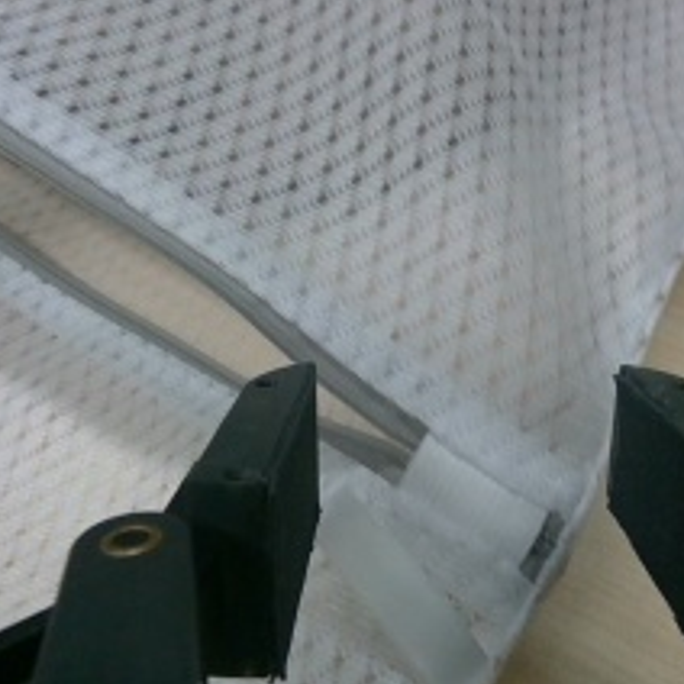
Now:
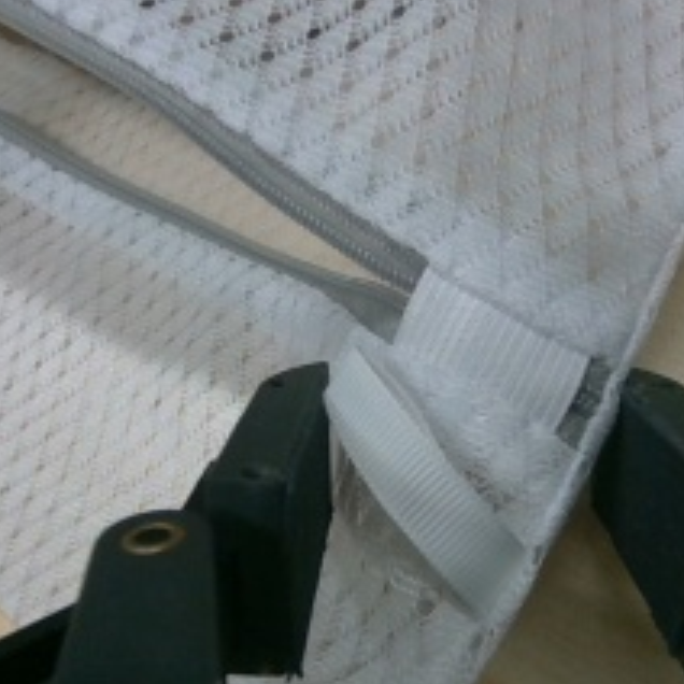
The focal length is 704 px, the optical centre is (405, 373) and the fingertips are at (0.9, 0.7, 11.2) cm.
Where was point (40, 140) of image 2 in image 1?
[26, 250]
